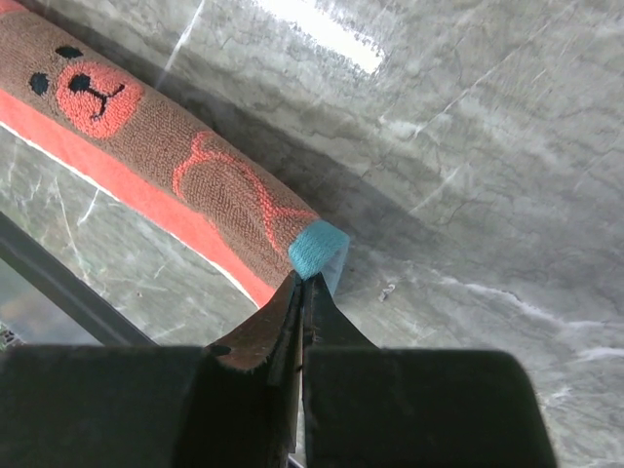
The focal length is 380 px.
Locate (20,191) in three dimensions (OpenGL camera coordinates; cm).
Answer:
(-29.1, 3.9, -36.9)

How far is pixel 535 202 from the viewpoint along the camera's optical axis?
0.448 ft

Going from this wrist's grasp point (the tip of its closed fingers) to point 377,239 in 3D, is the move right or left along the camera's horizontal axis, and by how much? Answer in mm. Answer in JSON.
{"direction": "right", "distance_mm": 33}

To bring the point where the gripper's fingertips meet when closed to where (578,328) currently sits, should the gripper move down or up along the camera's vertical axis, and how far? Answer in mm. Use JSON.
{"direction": "down", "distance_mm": 21}

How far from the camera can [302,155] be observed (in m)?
0.177

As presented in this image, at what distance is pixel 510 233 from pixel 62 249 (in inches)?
16.61

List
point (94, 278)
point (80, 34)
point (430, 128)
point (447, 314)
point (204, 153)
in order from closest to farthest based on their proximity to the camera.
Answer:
point (430, 128) < point (204, 153) < point (447, 314) < point (80, 34) < point (94, 278)

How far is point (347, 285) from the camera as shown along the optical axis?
20.8cm

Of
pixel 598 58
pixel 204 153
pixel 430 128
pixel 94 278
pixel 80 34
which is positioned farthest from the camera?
pixel 94 278

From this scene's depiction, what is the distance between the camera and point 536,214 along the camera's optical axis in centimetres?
13.8

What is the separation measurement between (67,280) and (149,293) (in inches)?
6.46

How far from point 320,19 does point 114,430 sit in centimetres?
14.5

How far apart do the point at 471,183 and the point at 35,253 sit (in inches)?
19.46

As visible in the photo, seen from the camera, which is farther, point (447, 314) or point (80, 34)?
point (80, 34)

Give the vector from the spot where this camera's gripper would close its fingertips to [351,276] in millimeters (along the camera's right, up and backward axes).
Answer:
(22, -5, -54)

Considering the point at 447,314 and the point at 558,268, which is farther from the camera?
the point at 447,314

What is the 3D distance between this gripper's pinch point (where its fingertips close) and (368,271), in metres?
0.055

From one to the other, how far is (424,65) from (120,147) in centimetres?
13.3

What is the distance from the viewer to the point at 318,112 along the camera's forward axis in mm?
161

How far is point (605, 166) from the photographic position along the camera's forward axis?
0.120m

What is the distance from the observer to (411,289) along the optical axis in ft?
0.615

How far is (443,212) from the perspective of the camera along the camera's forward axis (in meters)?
0.157

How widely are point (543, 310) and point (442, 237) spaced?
0.051 m

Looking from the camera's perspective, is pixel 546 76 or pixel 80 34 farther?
pixel 80 34

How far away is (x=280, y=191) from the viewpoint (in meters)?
0.158

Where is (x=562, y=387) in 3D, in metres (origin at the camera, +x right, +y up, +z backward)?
(0.111, -0.071, -0.174)

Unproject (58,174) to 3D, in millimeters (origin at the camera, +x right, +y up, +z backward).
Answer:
(-215, 48, -311)
